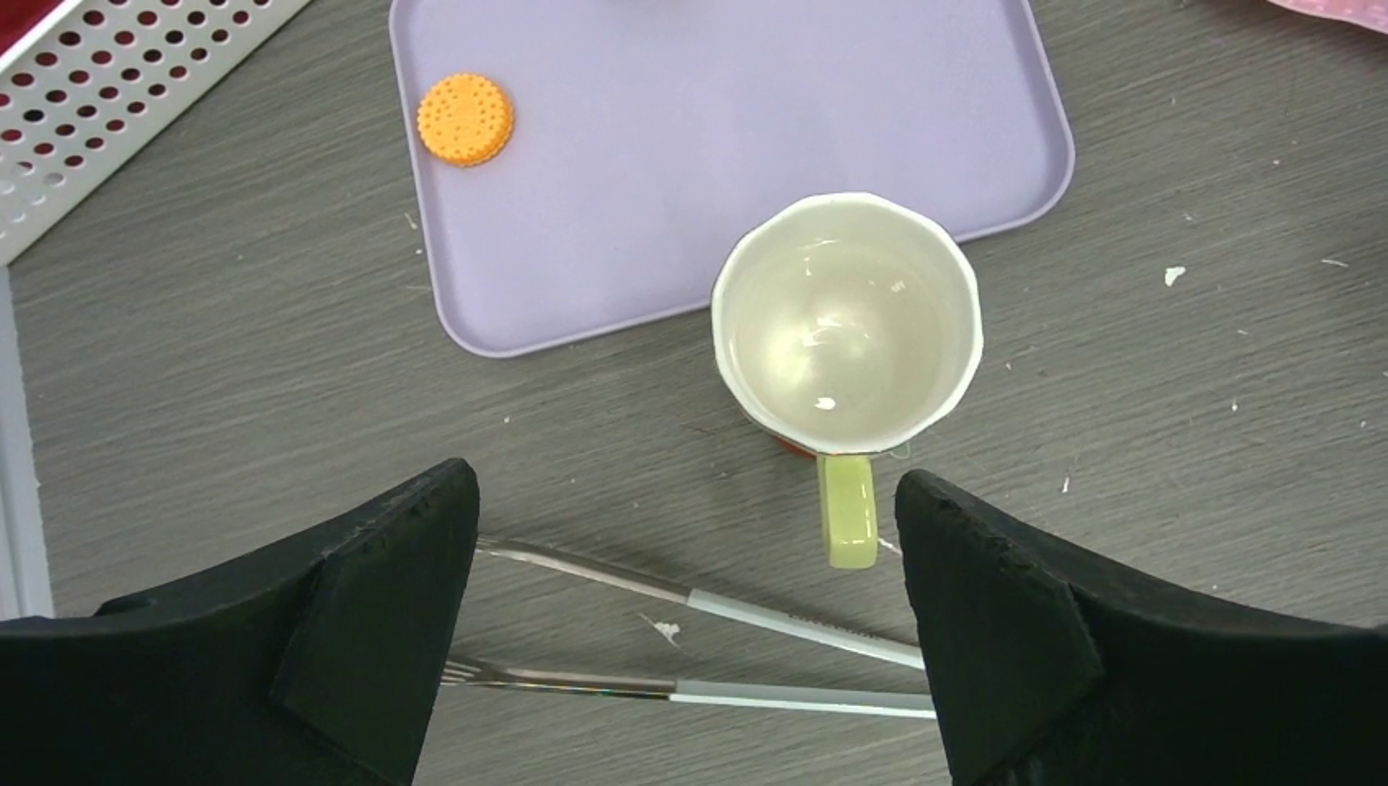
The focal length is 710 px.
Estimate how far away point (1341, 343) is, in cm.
30.1
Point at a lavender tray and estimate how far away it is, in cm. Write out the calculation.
Location: (655, 164)
Edge pixels: (416, 184), (1053, 78)
Span in pixels = √((1053 - 416)² + (184 - 78)²) = 646 px
Actual span ≈ 31.3 cm
Distance = focal length × actual span / span in pixels = 710 × 31.3 / 646 = 34.4 cm
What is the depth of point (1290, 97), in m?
0.32
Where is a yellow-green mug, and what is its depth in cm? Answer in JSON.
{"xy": [848, 320], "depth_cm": 31.7}
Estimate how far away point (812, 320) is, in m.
0.32
